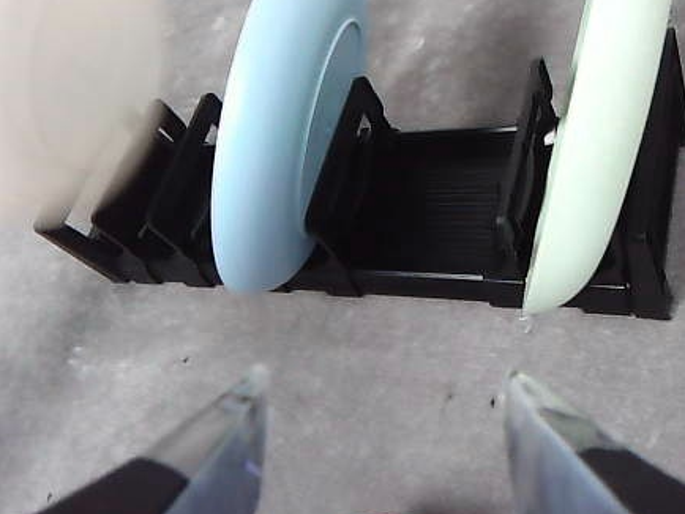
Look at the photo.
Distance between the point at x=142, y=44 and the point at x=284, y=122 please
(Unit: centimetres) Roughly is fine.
15 centimetres
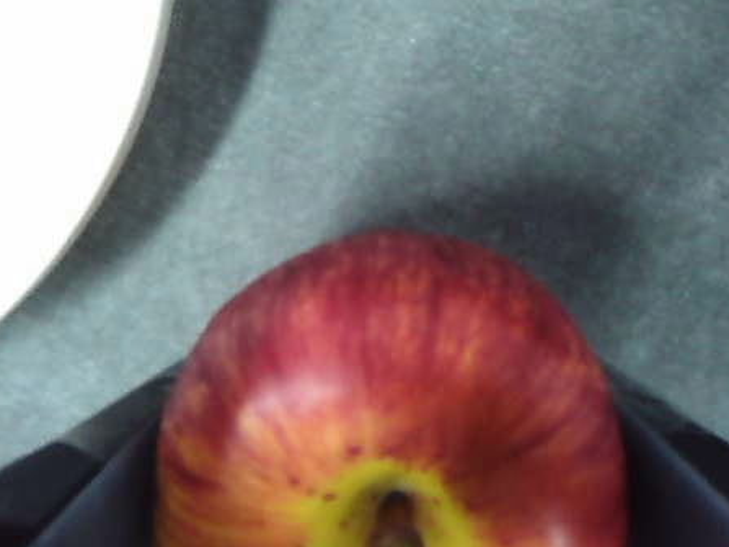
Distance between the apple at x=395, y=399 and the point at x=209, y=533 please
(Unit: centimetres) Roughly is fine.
3 centimetres
